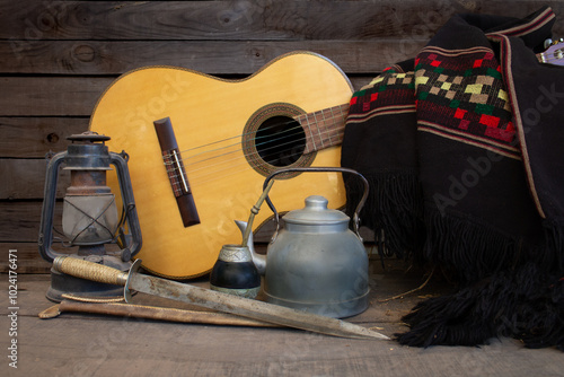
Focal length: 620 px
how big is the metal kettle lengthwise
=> 22.1 cm
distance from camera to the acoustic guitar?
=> 107.9 cm
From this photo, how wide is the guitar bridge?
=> 3.2 cm
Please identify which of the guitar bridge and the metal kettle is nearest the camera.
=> the metal kettle
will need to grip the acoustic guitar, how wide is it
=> 31.1 cm
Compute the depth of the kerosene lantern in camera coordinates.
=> 96.8 cm
